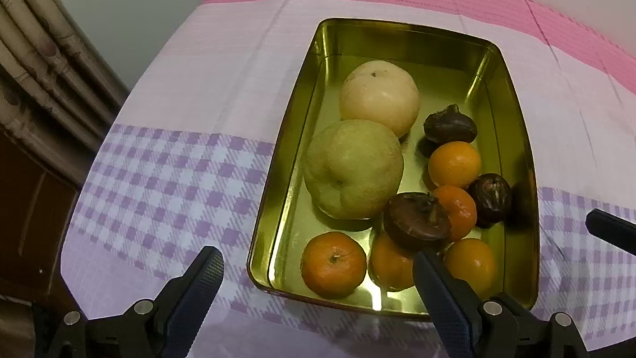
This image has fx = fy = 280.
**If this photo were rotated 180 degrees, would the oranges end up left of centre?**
Yes.

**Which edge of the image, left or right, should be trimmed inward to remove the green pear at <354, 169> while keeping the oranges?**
Left.

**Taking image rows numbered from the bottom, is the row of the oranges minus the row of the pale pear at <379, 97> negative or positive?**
Negative.

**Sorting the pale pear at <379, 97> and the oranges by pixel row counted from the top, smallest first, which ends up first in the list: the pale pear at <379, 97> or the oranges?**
The pale pear.

